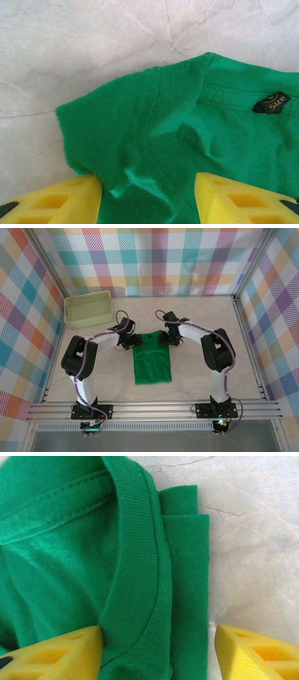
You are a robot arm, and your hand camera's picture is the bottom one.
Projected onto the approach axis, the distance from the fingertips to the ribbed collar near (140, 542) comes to 8 mm.
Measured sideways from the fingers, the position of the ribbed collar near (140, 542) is 8 mm left.
